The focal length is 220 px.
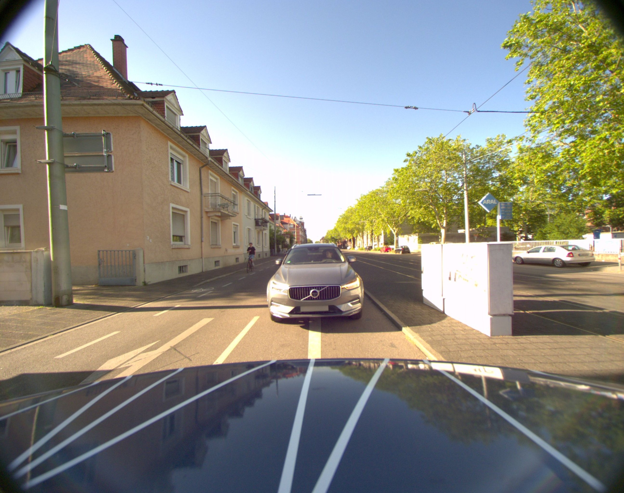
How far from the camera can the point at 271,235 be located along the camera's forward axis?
38.0 metres

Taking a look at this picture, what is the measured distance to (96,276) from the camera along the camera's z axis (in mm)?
9240

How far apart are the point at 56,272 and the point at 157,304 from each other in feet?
8.22

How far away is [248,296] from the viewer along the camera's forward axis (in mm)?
7675

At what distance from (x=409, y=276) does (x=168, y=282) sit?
11.8 m

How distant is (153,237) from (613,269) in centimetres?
2405

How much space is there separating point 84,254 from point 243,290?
6989 mm

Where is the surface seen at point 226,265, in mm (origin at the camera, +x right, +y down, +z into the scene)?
(-7024, 1310, 17703)

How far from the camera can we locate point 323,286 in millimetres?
3913

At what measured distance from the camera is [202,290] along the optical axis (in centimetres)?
929

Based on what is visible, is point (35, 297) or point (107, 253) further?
point (107, 253)

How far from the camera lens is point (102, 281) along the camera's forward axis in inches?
348

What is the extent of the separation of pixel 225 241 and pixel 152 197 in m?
8.01

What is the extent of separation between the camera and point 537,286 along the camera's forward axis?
7.52 meters

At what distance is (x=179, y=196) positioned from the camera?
11.8 meters

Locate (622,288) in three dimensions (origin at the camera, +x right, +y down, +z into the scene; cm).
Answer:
(971, 125, 688)

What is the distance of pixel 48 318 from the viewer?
5.46m

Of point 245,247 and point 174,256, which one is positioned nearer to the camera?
point 174,256

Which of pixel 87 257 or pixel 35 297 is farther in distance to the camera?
pixel 87 257

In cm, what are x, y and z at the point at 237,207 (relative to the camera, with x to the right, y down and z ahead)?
(-717, -395, 2085)

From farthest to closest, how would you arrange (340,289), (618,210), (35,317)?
(618,210), (35,317), (340,289)

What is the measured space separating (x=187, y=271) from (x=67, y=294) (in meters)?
6.38

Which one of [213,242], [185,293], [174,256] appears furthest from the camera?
[213,242]
